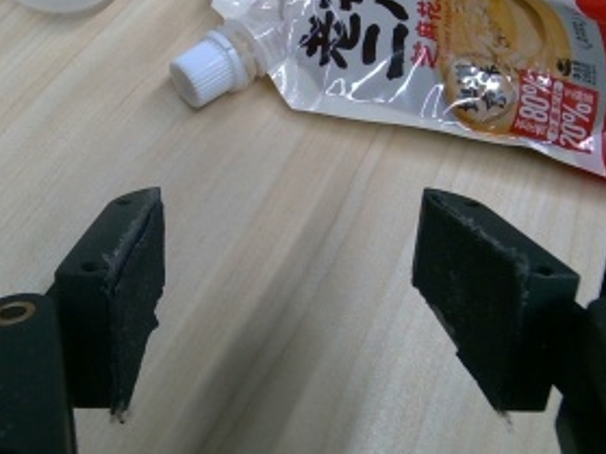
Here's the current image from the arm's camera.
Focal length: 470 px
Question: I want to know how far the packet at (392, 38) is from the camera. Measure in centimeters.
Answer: 15.9

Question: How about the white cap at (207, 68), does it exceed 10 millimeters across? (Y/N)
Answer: Y

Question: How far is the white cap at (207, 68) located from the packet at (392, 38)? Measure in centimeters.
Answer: 6.3

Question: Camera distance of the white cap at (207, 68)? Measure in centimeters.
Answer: 15.0

